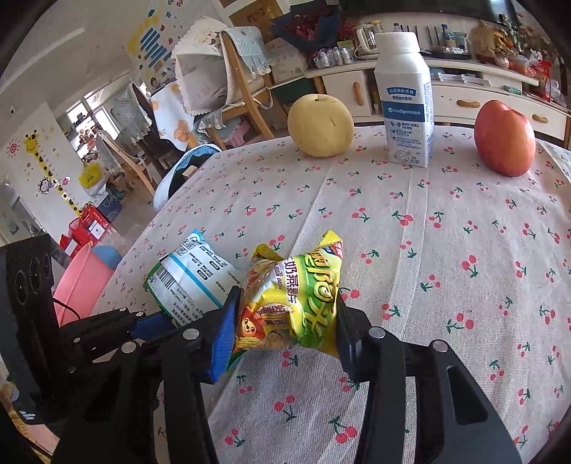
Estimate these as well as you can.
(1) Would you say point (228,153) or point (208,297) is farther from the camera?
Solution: point (228,153)
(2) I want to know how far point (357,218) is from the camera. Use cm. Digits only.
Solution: 17.5
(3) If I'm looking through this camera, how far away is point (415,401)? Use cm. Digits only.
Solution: 7.5
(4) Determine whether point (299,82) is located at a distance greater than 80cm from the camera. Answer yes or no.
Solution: yes
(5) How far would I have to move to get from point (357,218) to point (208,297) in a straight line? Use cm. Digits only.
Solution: 13.0
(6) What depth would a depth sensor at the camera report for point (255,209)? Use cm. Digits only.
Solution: 23.8
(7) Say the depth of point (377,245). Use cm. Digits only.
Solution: 15.1
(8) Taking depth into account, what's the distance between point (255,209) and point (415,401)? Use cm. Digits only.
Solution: 22.4
